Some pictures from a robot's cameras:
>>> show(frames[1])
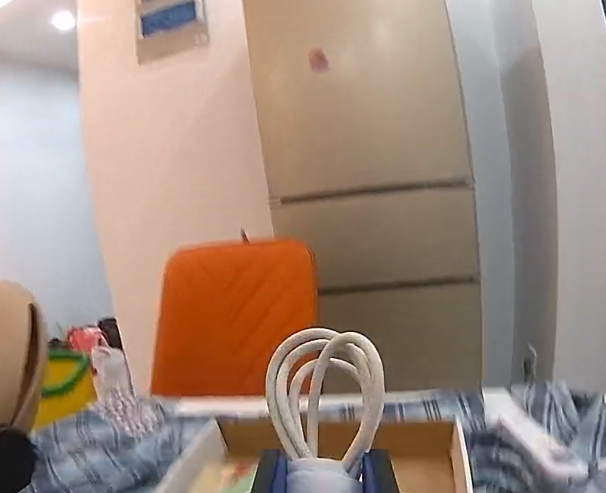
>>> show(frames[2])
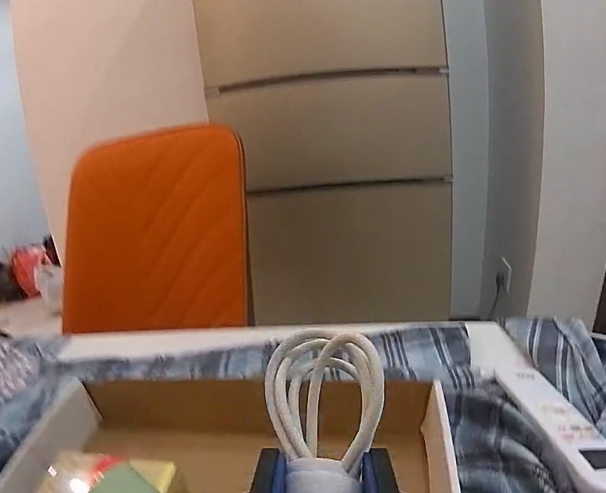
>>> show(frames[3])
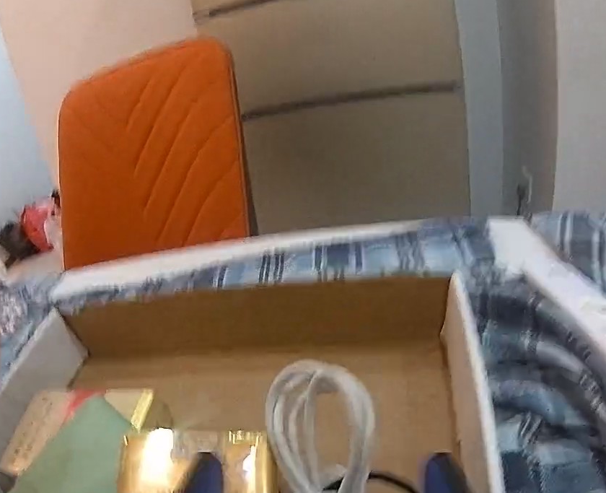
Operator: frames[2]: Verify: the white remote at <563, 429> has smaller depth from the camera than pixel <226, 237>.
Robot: yes
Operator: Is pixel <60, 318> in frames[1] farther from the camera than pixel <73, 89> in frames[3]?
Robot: yes
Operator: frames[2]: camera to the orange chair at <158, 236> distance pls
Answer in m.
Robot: 0.584
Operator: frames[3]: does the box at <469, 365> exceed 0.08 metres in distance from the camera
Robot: yes
